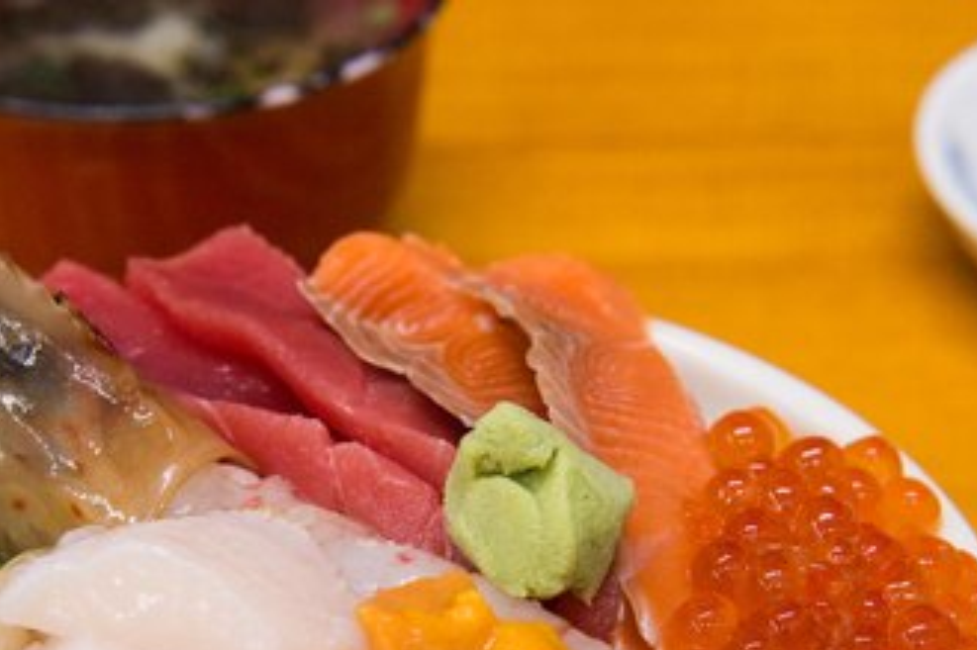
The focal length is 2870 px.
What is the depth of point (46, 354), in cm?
31.4
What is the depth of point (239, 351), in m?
0.329
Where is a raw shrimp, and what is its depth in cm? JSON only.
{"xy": [135, 455], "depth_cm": 30.8}
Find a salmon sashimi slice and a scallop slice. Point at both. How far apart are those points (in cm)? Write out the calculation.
Salmon sashimi slice: at (613, 411), depth ≈ 31.7 cm
Scallop slice: at (194, 595), depth ≈ 26.6 cm
Offset in the image plane ≈ 4.7 cm
Depth offset = 31.7 - 26.6 = 5.1 cm
Total distance = sqrt(offset in the image plane^2 + depth offset^2) = sqrt(4.7^2 + 5.1^2) = 6.9 cm
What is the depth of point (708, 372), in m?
0.329
